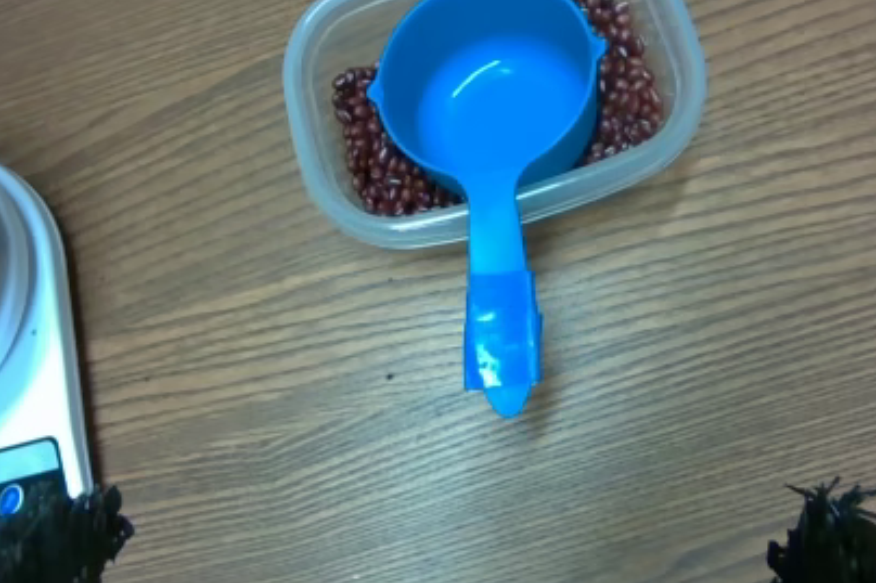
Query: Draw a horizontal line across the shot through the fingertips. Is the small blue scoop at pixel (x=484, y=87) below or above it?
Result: above
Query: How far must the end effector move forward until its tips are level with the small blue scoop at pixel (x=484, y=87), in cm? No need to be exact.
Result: 25
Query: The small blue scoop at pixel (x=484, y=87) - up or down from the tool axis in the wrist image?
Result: up
